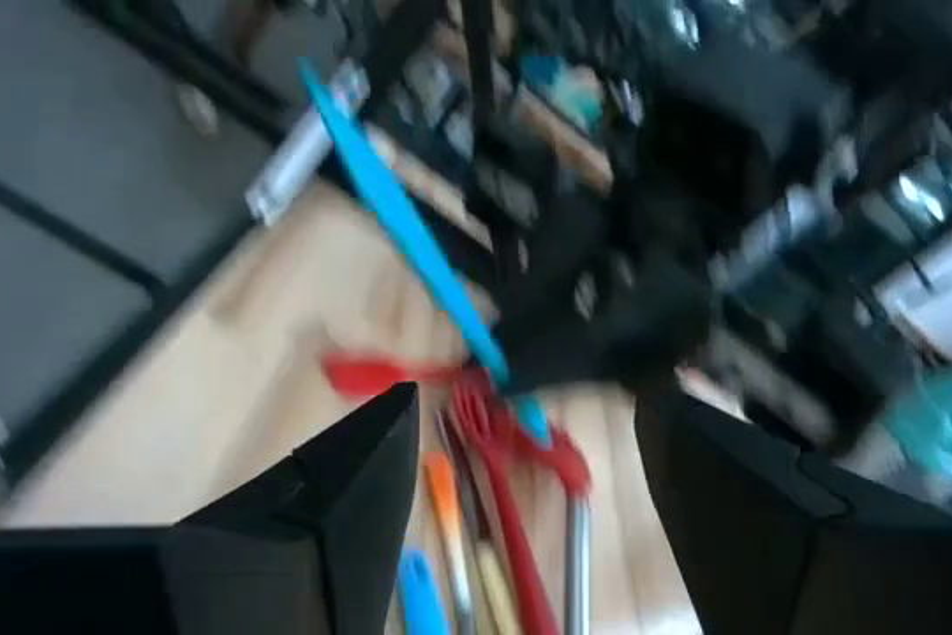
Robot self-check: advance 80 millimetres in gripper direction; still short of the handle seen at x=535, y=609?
Yep.
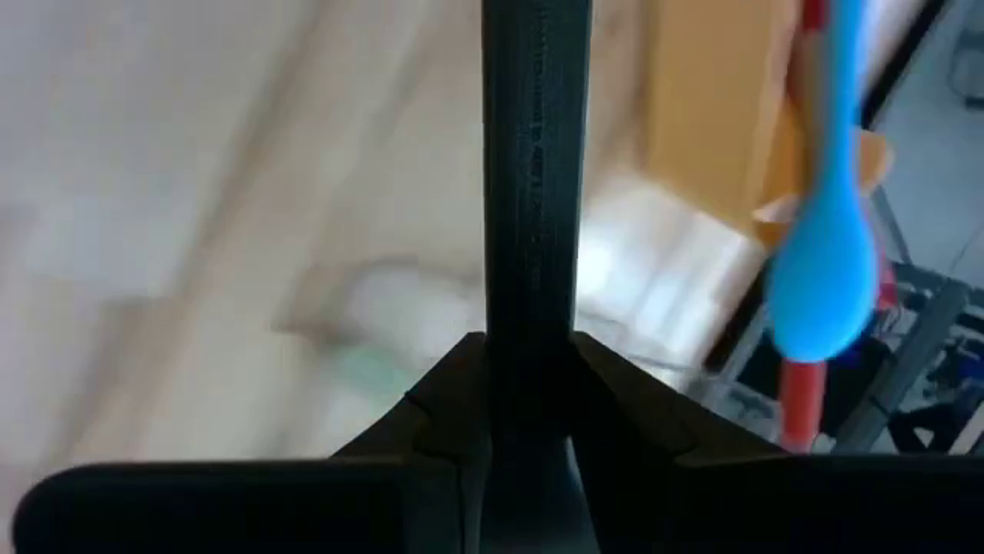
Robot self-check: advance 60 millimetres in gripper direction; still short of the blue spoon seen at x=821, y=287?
Yep.
